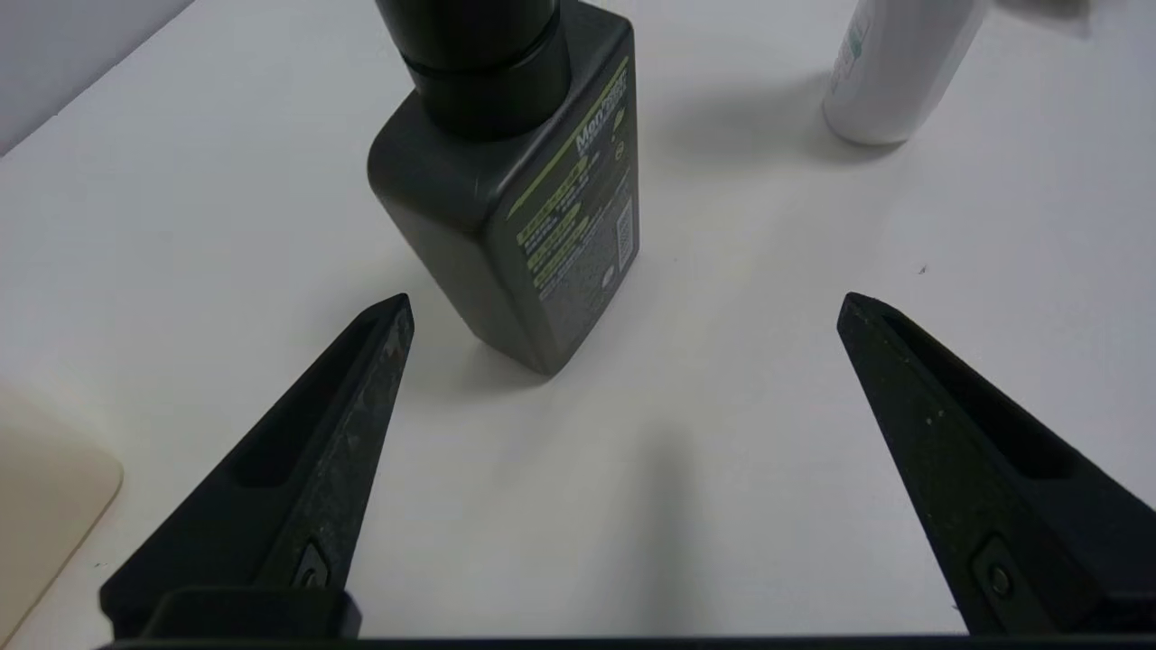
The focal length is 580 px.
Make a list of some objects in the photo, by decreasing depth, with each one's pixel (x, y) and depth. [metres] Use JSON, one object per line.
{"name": "white bottle", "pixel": [897, 59], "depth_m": 0.191}
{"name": "beige plastic object", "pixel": [55, 484], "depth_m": 0.190}
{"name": "black plastic bottle", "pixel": [508, 168], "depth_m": 0.117}

